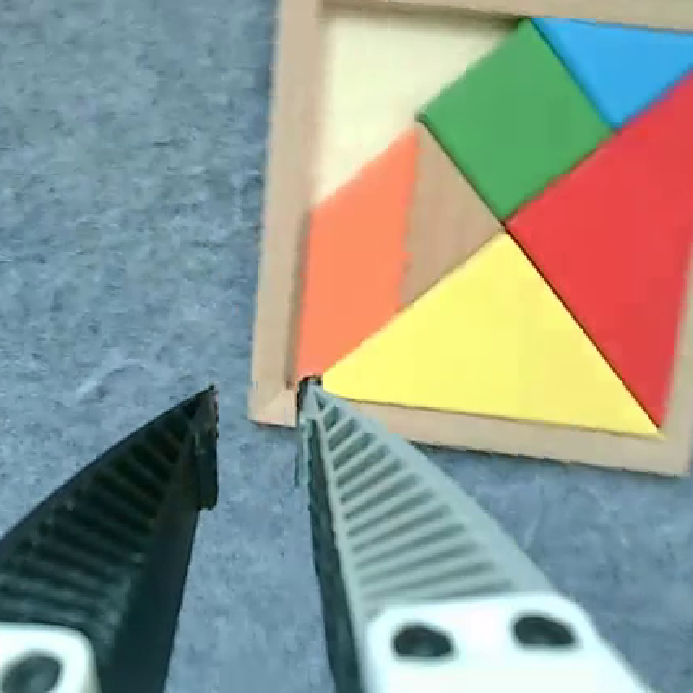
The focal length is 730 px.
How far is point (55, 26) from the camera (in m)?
0.196
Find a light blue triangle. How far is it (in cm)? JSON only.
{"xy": [624, 60], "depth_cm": 18.1}
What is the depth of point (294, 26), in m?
0.186
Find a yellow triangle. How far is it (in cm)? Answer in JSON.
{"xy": [494, 343], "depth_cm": 19.5}
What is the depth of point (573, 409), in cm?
19.7
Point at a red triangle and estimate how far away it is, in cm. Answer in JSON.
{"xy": [624, 239], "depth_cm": 18.8}
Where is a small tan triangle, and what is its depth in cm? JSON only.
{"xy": [445, 224], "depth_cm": 19.2}
